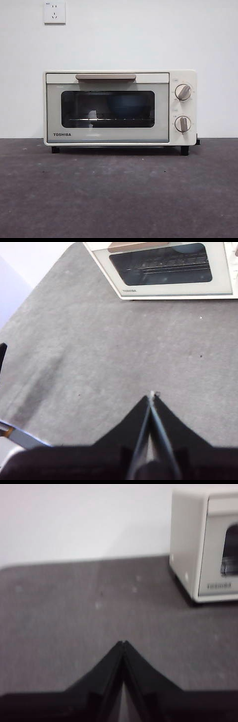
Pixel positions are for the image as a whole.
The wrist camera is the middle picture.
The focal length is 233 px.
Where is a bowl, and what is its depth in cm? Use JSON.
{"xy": [187, 248], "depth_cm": 42.7}
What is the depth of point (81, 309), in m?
0.728
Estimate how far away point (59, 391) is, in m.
0.565
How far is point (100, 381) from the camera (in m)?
0.532
